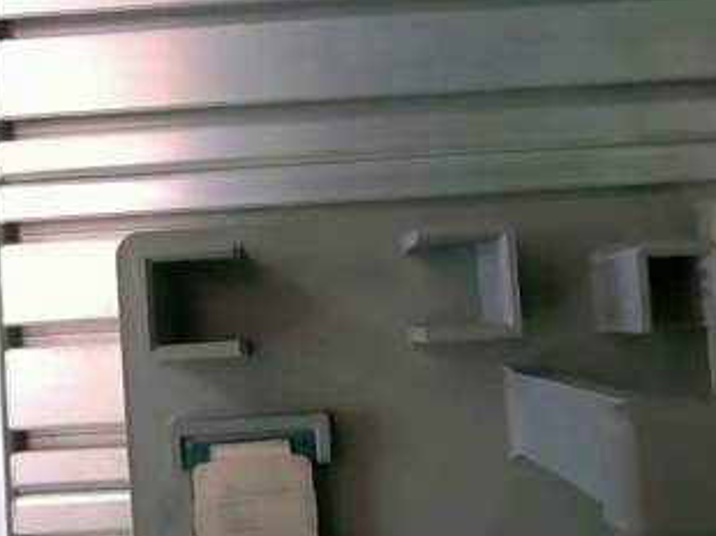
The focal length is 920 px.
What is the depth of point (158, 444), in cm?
34.2
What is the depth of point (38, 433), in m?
0.354
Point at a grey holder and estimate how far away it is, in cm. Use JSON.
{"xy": [664, 467], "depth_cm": 20.0}
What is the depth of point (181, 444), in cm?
33.0
